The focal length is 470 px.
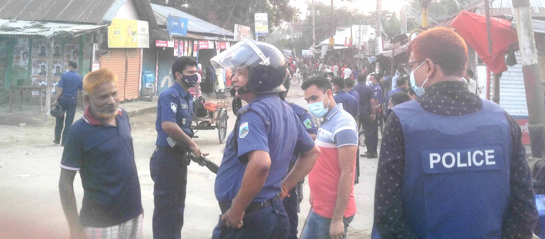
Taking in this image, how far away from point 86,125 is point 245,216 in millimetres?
1231

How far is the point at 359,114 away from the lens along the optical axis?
33.2ft

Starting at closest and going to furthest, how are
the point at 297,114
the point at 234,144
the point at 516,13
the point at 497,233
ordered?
the point at 497,233, the point at 234,144, the point at 297,114, the point at 516,13

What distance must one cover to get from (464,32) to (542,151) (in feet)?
7.65

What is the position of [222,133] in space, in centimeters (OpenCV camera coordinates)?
(-119, 33, 1123)

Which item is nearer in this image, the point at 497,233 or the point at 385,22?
the point at 497,233

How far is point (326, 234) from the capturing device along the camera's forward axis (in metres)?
3.35

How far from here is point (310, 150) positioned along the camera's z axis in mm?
2713

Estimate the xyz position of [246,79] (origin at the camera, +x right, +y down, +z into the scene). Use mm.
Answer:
(-135, -206, 2432)

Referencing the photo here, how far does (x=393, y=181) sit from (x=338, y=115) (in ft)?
5.41

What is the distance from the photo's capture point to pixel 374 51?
21.0 meters

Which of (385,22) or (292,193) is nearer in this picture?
(292,193)

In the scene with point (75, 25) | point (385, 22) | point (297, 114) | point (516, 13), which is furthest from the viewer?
point (385, 22)

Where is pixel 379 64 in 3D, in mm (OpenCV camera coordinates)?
(4488, -2305, 19891)

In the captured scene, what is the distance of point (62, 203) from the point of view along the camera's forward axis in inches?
108

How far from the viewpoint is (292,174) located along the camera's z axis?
8.84 ft

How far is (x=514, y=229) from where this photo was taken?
6.24 feet

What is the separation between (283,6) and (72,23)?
21.8m

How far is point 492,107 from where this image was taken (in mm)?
1926

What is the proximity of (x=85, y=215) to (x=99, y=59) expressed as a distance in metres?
13.1

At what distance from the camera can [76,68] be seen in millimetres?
10336

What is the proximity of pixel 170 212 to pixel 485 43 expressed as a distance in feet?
16.5

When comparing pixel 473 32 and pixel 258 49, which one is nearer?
pixel 258 49
